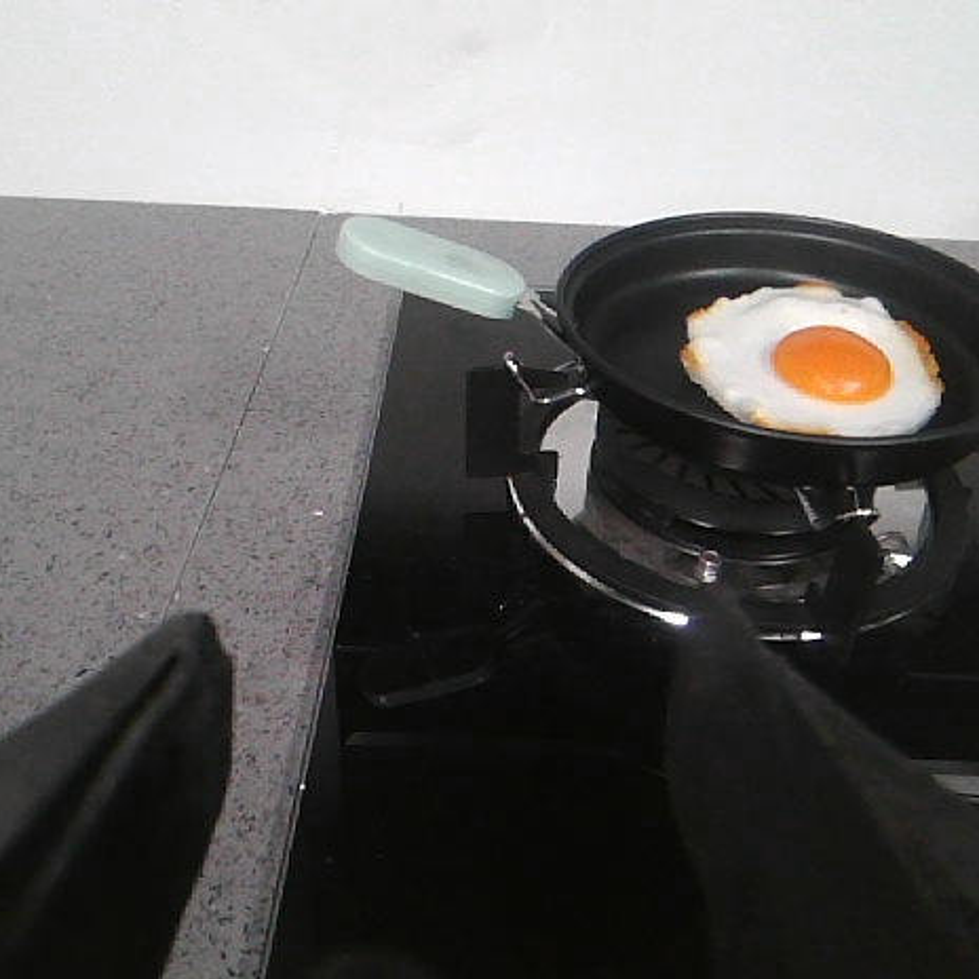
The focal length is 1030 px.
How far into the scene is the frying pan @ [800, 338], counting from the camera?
Estimated at 14.5 in.
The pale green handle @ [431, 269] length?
About 2.7 in.
